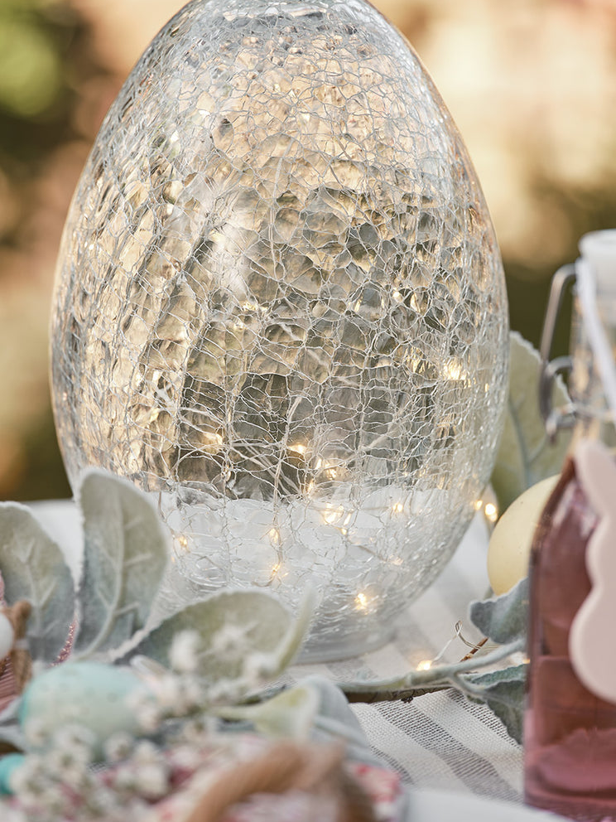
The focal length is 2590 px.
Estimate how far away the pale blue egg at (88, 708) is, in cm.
76.6
